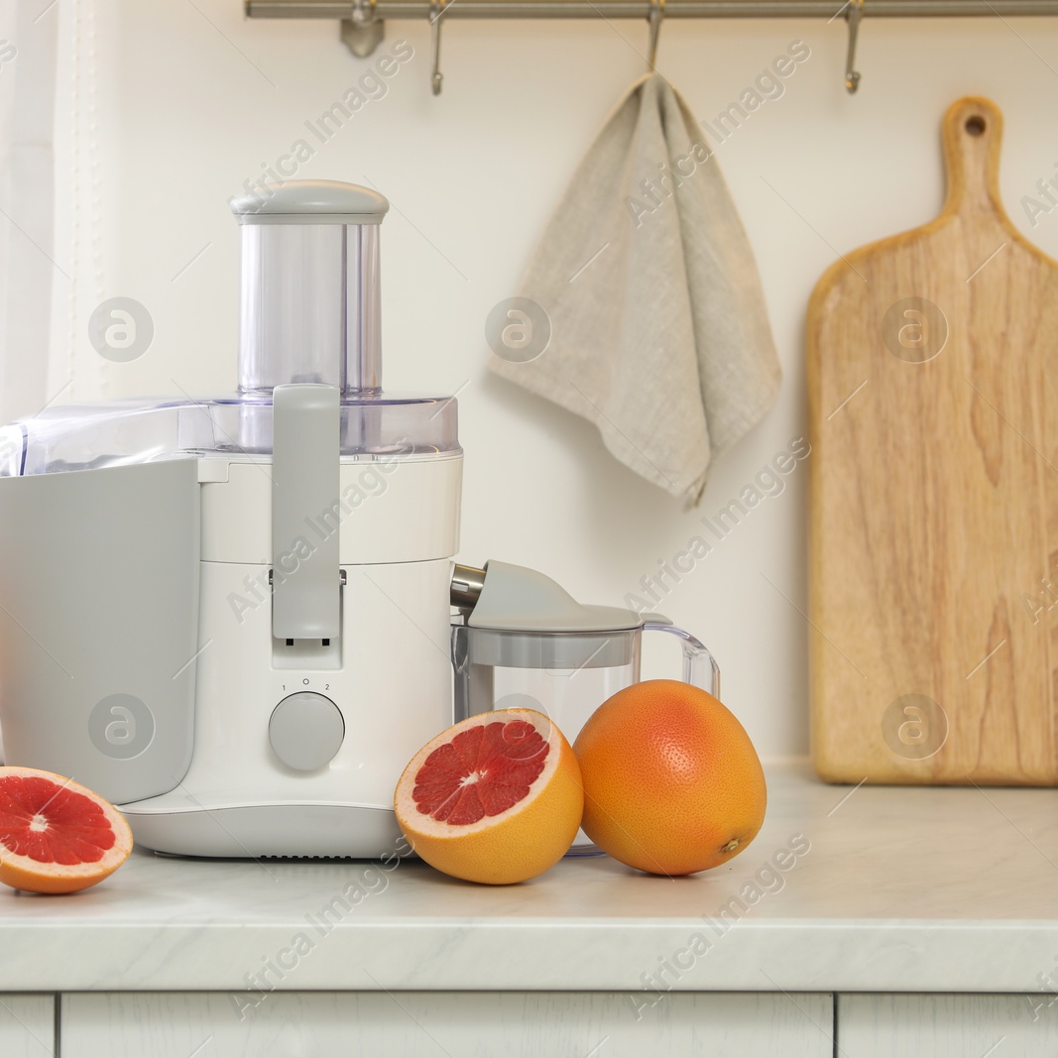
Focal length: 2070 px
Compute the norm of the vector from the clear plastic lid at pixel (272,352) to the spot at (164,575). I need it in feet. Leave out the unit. 0.5
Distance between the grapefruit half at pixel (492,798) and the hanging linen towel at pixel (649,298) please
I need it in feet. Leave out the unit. 1.4
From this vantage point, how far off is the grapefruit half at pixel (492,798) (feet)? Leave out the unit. 3.7
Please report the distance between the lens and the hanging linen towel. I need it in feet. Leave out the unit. 4.5
